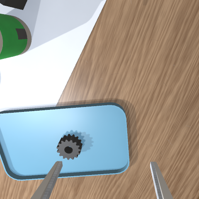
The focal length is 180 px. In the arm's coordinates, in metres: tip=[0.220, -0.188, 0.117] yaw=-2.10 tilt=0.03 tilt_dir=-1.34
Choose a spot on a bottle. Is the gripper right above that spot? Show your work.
Bottle: at (4, 36)
Spot straight below the gripper: (111, 87)
Error right in the image ≈ -0.125 m
Error up in the image ≈ 0.085 m
Image right, in the arm's axes = (cos(yaw), sin(yaw)) = (cos(-2.10), sin(-2.10)) = (-0.505, -0.863)
Image up, in the arm's axes = (-sin(yaw), cos(yaw)) = (0.863, -0.505)
Move = error right * image right + error up * image up = -0.125 * (-0.505, -0.863) + 0.085 * (0.863, -0.505) = (0.136, 0.065) m
Target = tip + move = (0.220, -0.188) + (0.136, 0.065) = (0.356, -0.123) m
Length of the move = sqrt(0.136^2 + 0.065^2) = 0.151 m
Lined up (within 0.02 m)? 0.151 >= 0.02, so no
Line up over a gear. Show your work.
Gear: at (68, 150)
Spot straight below the gripper: (111, 87)
Error right in the image ≈ -0.083 m
Error up in the image ≈ -0.118 m
Image right, in the arm's axes = (cos(yaw), sin(yaw)) = (cos(-2.10), sin(-2.10)) = (-0.505, -0.863)
Image up, in the arm's axes = (-sin(yaw), cos(yaw)) = (0.863, -0.505)
Move = error right * image right + error up * image up = -0.083 * (-0.505, -0.863) + (-0.118) * (0.863, -0.505) = (-0.060, 0.131) m
Target = tip + move = (0.220, -0.188) + (-0.060, 0.131) = (0.160, -0.057) m
Length of the move = sqrt((-0.060)^2 + 0.131^2) = 0.144 m
Lined up before moving (within 0.02 m)? 0.144 >= 0.02, so no
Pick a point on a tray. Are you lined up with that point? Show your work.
Tray: at (42, 133)
Spot straight below the gripper: (111, 87)
Error right in the image ≈ -0.130 m
Error up in the image ≈ -0.087 m
Image right, in the arm's axes = (cos(yaw), sin(yaw)) = (cos(-2.10), sin(-2.10)) = (-0.505, -0.863)
Image up, in the arm's axes = (-sin(yaw), cos(yaw)) = (0.863, -0.505)
Move = error right * image right + error up * image up = -0.130 * (-0.505, -0.863) + (-0.087) * (0.863, -0.505) = (-0.009, 0.156) m
Target = tip + move = (0.220, -0.188) + (-0.009, 0.156) = (0.211, -0.032) m
Length of the move = sqrt((-0.009)^2 + 0.156^2) = 0.156 m
Lined up (within 0.02 m)? 0.156 >= 0.02, so no
